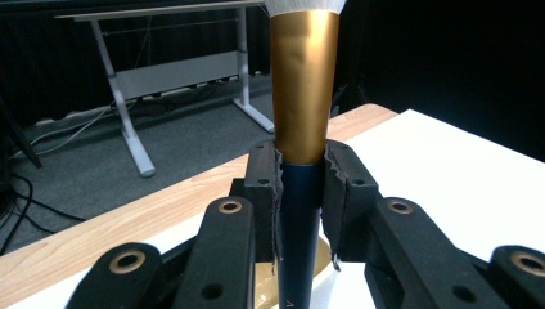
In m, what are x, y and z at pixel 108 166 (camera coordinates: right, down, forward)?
(-0.849, 0.062, 1.437)

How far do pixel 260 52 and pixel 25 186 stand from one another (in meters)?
1.772

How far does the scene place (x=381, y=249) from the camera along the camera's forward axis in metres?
0.068

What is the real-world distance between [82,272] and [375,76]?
1.404 meters

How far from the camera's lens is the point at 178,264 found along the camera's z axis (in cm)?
6.5

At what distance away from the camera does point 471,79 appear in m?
0.972

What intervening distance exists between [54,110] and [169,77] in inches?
33.52

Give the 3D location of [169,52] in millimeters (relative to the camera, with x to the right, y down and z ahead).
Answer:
(-692, -685, 1857)

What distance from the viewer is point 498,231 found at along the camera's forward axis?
351 mm

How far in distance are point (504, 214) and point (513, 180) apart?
0.091m

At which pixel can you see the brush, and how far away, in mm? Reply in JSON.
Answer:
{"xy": [305, 90], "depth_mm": 76}

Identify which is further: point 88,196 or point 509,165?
point 88,196

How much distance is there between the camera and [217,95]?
2.120 m

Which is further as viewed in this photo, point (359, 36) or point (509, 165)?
point (359, 36)

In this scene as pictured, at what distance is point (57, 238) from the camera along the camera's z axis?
35.6 cm

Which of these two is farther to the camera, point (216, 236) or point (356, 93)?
point (356, 93)

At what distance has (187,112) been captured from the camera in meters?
1.909

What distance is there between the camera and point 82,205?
48.13 inches
